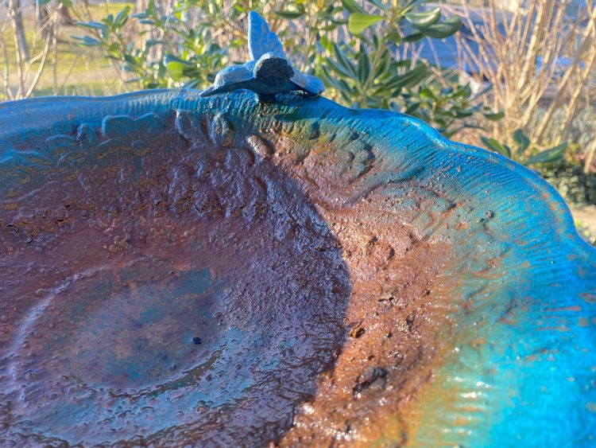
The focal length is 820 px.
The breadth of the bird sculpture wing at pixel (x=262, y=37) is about 3 cm.
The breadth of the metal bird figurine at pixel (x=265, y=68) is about 10 cm.
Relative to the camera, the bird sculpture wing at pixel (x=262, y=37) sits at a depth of 82 cm.
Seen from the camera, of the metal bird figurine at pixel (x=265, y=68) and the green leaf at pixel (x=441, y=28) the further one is the green leaf.
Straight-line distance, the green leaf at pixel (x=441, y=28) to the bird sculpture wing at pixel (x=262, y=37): 20 cm.
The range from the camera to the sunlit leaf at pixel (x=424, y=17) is 89 cm.
